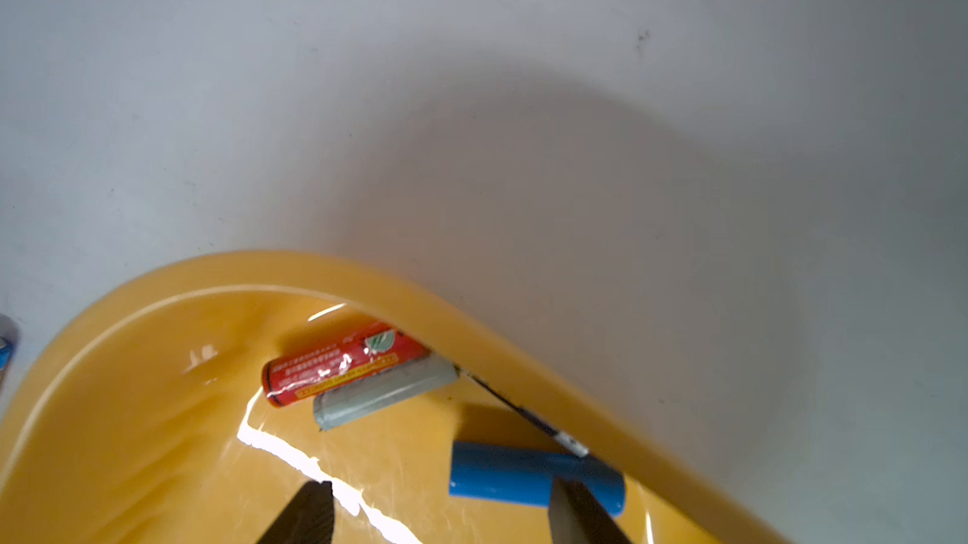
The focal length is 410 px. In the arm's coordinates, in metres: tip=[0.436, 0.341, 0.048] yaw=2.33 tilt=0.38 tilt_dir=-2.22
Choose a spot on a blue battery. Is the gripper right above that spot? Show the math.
Blue battery: pixel (498, 471)
Where the gripper would land: (444, 439)
Error right in the image ~ 0.016 m
Error up in the image ~ -0.004 m
Image right, in the arm's axes = (cos(yaw), sin(yaw)) = (cos(2.33), sin(2.33)) = (-0.688, 0.725)
Image up, in the arm's axes = (-sin(yaw), cos(yaw)) = (-0.725, -0.688)
Move = error right * image right + error up * image up = 0.016 * (-0.688, 0.725) + (-0.004) * (-0.725, -0.688) = (-0.008, 0.014) m
Target = tip + move = (0.436, 0.341) + (-0.008, 0.014) = (0.428, 0.355) m
Distance to move = sqrt((-0.008)**2 + 0.014**2) = 0.016 m
Lined up (within 0.02 m)? 0.016 < 0.02, so yes
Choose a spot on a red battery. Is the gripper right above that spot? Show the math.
Red battery: pixel (342, 364)
Where the gripper would land: (444, 439)
Error right in the image ~ -0.029 m
Error up in the image ~ 0.023 m
Image right, in the arm's axes = (cos(yaw), sin(yaw)) = (cos(2.33), sin(2.33)) = (-0.688, 0.725)
Image up, in the arm's axes = (-sin(yaw), cos(yaw)) = (-0.725, -0.688)
Move = error right * image right + error up * image up = -0.029 * (-0.688, 0.725) + 0.023 * (-0.725, -0.688) = (0.003, -0.037) m
Target = tip + move = (0.436, 0.341) + (0.003, -0.037) = (0.439, 0.304) m
Distance to move = sqrt(0.003**2 + (-0.037)**2) = 0.037 m
Lined up (within 0.02 m)? 0.037 >= 0.02, so no
